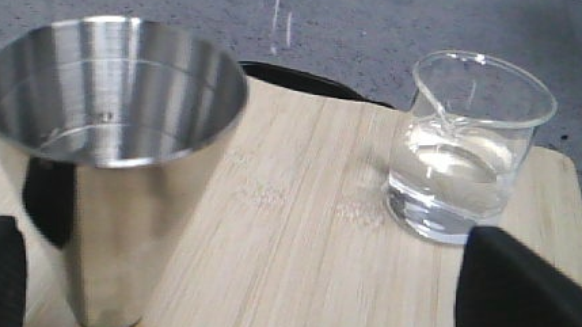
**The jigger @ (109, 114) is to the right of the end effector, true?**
No

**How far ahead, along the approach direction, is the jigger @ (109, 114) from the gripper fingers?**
34 mm

